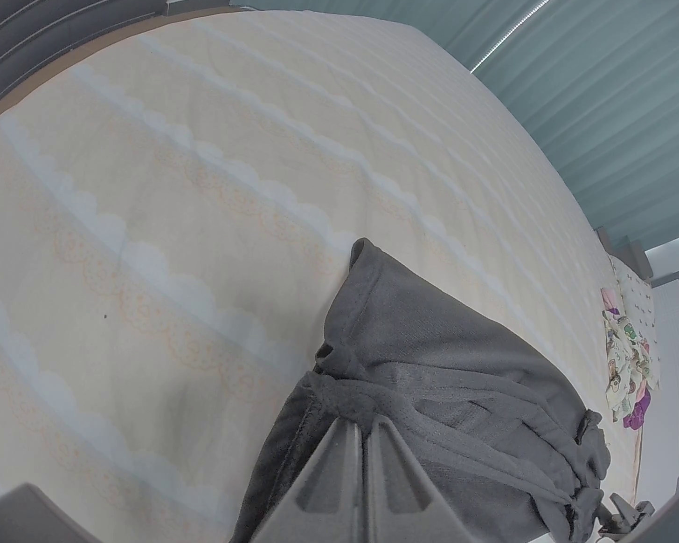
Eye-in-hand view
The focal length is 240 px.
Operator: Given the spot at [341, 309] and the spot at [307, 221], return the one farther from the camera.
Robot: The spot at [307, 221]
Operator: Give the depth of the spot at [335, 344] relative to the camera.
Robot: 12.1 cm
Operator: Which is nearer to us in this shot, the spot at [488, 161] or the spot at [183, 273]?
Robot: The spot at [183, 273]
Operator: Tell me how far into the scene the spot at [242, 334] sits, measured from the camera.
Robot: 11.0 cm
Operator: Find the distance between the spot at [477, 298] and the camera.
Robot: 19.6 cm
